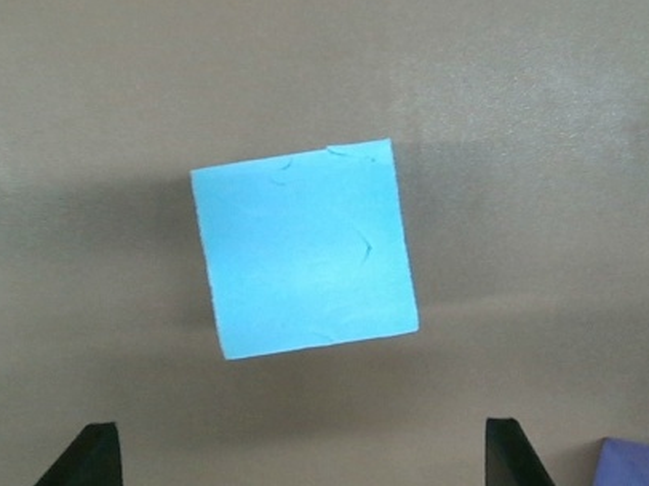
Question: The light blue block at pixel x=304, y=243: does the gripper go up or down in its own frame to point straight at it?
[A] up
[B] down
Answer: [A]

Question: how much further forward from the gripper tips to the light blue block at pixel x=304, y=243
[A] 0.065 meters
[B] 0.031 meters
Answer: [B]

